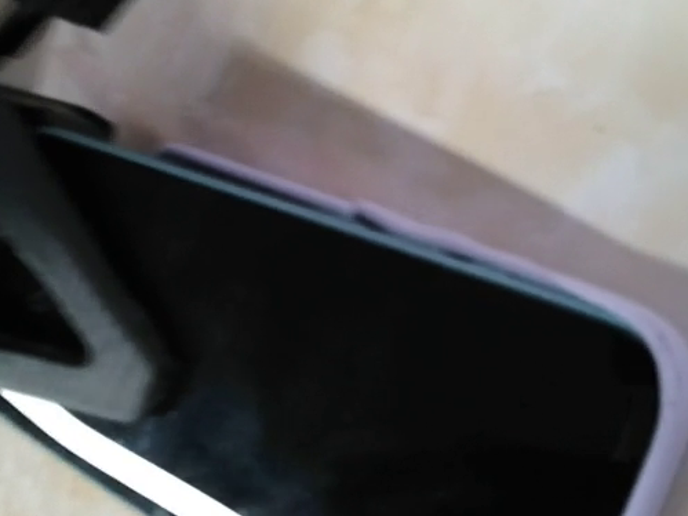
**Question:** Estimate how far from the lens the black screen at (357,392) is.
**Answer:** 0.118 m from the camera.

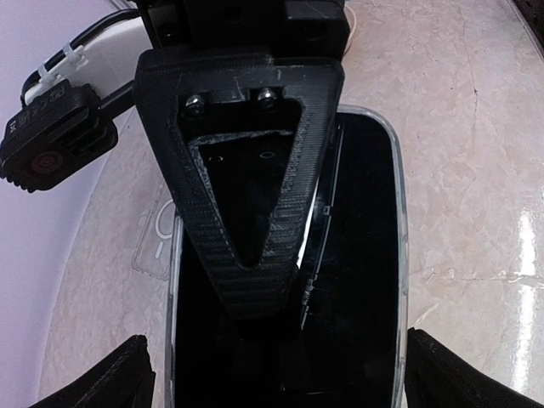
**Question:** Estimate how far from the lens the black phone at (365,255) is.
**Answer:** 0.088 m from the camera.

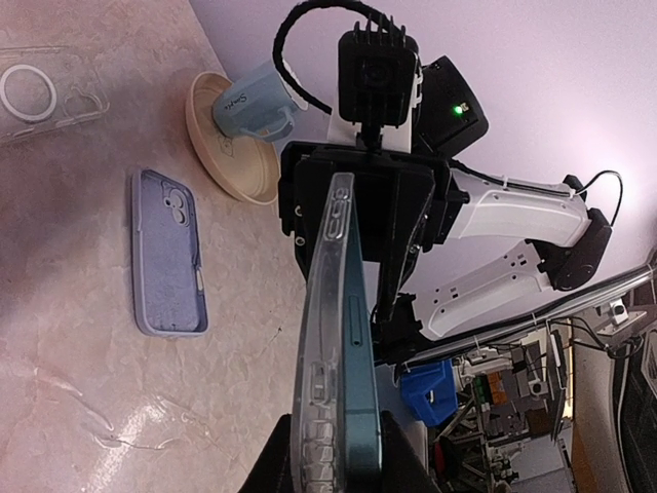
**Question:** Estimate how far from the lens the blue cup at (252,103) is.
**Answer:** 0.416 m from the camera.

